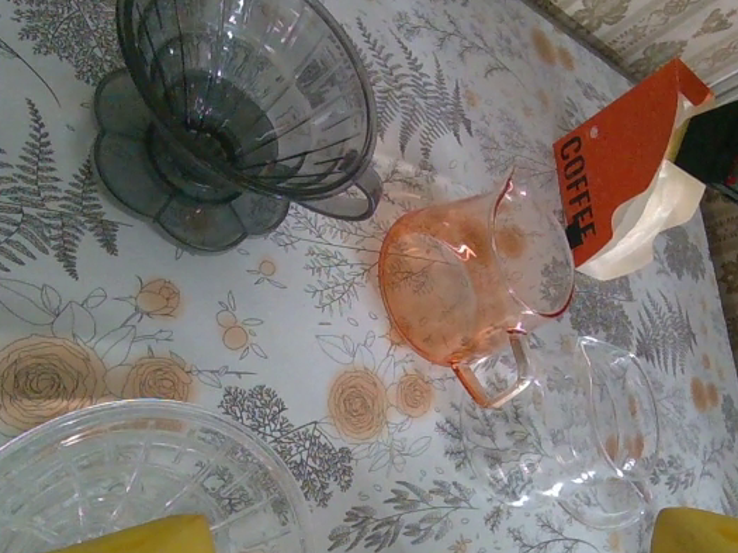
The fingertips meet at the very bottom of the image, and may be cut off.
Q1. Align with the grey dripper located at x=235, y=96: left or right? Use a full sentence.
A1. Relative to the gripper, the grey dripper located at x=235, y=96 is on the left.

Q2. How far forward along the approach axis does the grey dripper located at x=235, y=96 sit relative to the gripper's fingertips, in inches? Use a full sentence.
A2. Along where the gripper points, the separation between its tips and the grey dripper located at x=235, y=96 is 8 in.

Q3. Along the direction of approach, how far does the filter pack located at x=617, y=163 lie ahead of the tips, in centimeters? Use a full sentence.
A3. Ignoring sideways offset, the filter pack located at x=617, y=163 is ahead of the fingertips along the gripper's pointing direction by 40 cm.

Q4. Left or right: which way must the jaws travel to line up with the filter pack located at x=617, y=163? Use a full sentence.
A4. With the gripper as reference, the filter pack located at x=617, y=163 sits to the right.

